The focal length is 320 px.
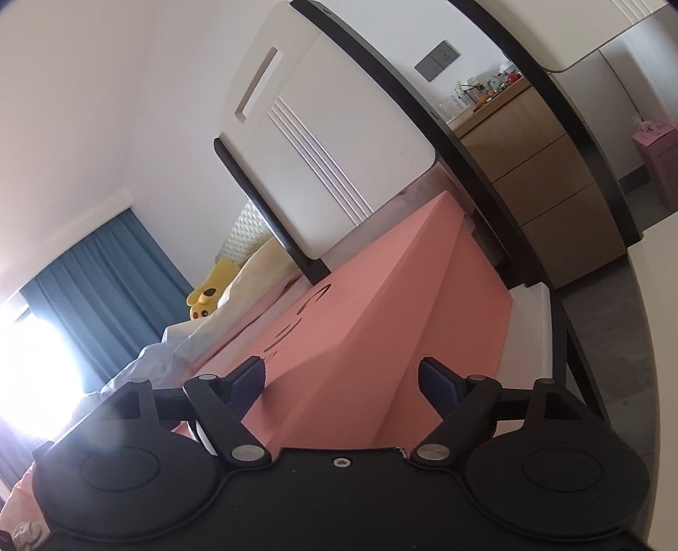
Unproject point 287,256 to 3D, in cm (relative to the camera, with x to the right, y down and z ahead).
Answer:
(-10.5, -5.2, 57.9)

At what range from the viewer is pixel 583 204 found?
60.3cm

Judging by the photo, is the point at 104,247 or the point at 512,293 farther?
the point at 104,247

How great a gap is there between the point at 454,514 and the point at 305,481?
0.027m

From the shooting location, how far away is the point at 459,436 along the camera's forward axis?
6.1 centimetres

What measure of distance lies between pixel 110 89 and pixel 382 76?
8.144 ft

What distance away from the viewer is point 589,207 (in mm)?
597

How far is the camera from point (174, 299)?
9.115 feet

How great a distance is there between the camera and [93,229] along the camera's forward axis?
2.408 metres

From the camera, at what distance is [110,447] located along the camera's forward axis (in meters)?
0.046

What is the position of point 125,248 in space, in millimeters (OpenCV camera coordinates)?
(-2196, -361, 2610)

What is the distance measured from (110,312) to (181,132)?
1767mm

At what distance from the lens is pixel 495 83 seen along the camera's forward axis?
0.805 m

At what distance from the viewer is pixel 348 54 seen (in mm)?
301

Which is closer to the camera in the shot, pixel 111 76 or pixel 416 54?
pixel 416 54

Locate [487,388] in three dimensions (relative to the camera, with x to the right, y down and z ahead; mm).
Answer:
(43, 31, 85)

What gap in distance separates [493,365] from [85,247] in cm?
344.8

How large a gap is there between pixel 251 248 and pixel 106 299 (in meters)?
1.760

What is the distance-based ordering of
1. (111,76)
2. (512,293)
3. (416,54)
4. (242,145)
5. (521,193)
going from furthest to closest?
(111,76) → (416,54) → (521,193) → (242,145) → (512,293)

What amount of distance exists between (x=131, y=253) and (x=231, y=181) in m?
1.736

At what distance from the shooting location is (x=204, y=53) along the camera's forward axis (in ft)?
4.171

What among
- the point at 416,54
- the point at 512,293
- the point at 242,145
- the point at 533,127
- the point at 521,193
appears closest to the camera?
the point at 512,293
